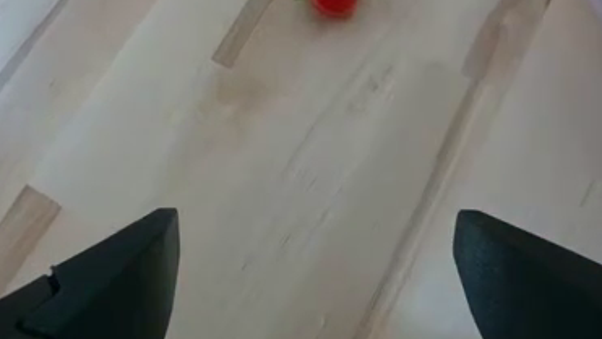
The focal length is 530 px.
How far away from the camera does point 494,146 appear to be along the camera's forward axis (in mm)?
237

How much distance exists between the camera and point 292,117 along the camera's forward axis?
9.66 inches

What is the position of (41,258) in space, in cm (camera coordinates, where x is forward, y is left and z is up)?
(23.3, 11.8, -4.0)

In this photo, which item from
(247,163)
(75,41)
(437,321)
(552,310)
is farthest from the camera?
(75,41)

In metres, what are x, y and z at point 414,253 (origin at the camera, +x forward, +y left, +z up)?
(0.226, -0.047, -0.035)

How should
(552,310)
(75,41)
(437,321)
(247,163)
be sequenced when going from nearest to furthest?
(552,310), (437,321), (247,163), (75,41)

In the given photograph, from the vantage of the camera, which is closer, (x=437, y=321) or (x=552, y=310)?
(x=552, y=310)

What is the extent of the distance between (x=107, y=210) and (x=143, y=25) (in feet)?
0.32

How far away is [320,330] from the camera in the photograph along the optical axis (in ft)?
0.72

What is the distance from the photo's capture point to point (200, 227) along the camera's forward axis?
23.3 centimetres

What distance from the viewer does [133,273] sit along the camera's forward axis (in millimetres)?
79

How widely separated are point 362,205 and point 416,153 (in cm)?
3.4

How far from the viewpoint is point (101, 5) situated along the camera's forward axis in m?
0.27

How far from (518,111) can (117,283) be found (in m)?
0.21

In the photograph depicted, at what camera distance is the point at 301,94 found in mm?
248

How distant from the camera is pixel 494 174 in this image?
0.23m

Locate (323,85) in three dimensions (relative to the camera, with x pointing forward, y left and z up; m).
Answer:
(0.249, -0.010, 0.040)

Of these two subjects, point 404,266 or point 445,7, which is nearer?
point 404,266

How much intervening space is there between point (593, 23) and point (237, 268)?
20.1 centimetres

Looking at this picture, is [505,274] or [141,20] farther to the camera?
[141,20]

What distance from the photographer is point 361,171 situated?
23.7 cm

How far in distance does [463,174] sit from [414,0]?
0.09 m

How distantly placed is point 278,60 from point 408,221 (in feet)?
0.32
